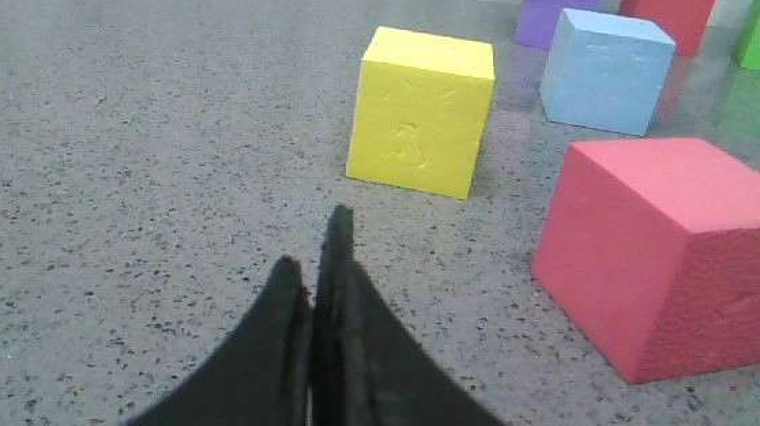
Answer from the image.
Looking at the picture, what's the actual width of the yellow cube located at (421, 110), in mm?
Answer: That'd be about 59 mm.
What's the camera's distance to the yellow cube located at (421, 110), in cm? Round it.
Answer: It's about 31 cm away.
